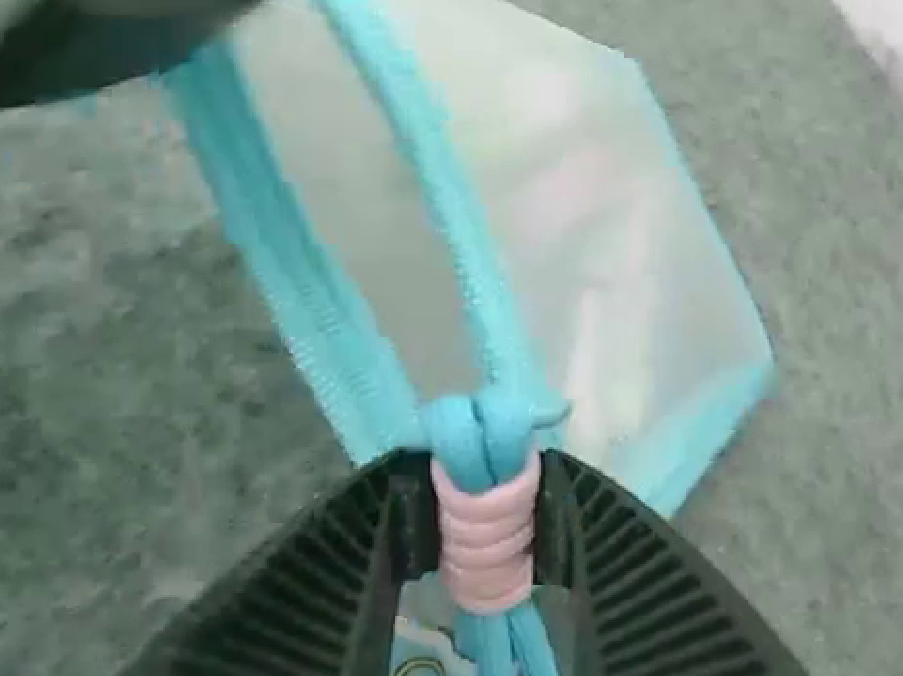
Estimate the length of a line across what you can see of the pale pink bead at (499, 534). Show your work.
True size ≈ 1.3 cm
Opposite edges: (443, 539), (534, 532)
Size in pixels = √((534 - 443)² + (539 - 532)²) = 91 px
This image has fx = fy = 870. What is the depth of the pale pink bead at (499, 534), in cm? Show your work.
Distance from the camera = focal length × true size / size in pixels = 870 × 1.3 / 91 = 12.4 cm
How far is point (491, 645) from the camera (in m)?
0.14
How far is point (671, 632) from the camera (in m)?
0.09
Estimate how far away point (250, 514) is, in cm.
22.1
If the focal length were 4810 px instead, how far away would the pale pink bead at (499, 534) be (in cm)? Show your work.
Distance from the camera = focal length × true size / size in pixels = 4810 × 1.3 / 91 = 68.7 cm
